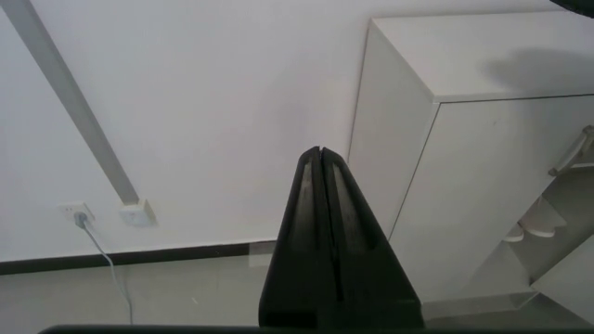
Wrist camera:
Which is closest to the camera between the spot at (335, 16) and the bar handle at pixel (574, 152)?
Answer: bar handle at pixel (574, 152)
